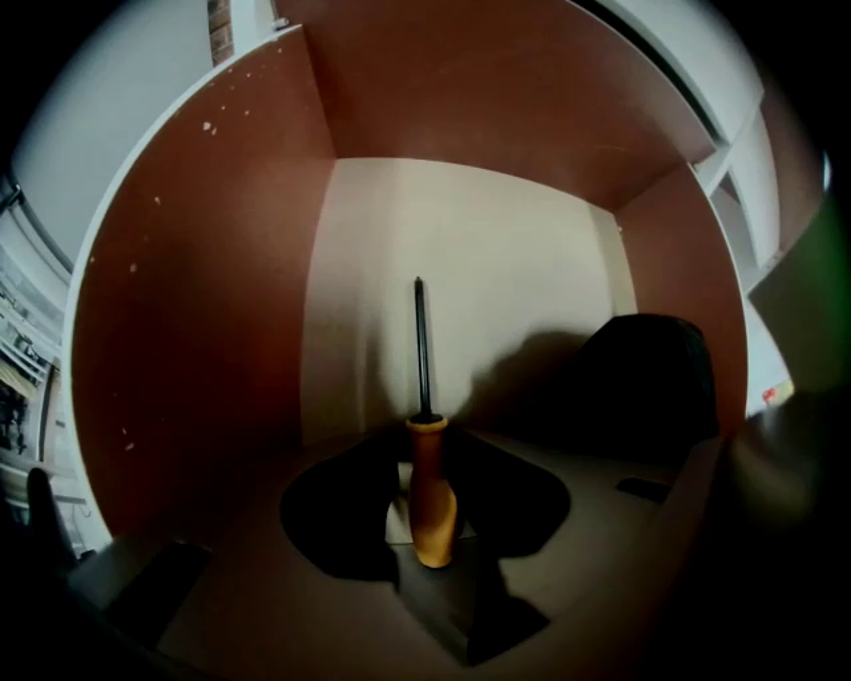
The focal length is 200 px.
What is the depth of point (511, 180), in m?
0.126
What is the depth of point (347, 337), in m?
0.102
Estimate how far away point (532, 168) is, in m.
0.118
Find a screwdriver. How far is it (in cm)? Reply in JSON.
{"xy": [432, 499], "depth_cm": 9.0}
